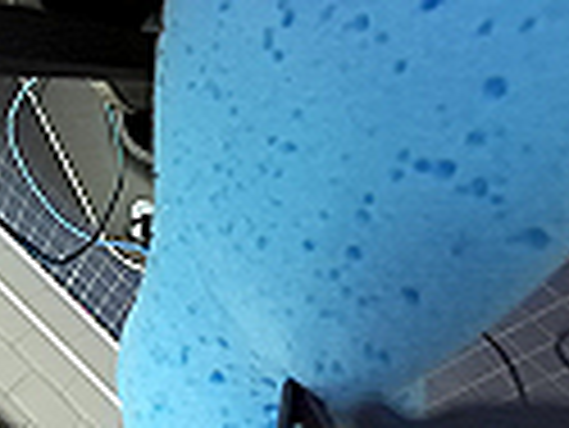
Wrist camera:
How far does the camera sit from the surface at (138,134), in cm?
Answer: 36.9 centimeters or so.
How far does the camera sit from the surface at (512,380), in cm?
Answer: 69.2 centimeters or so.
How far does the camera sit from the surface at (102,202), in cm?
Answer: 42.3 centimeters or so.
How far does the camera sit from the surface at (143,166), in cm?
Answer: 38.7 centimeters or so.
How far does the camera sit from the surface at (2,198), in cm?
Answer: 98.4 centimeters or so.
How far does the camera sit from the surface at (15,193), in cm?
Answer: 94.3 centimeters or so.
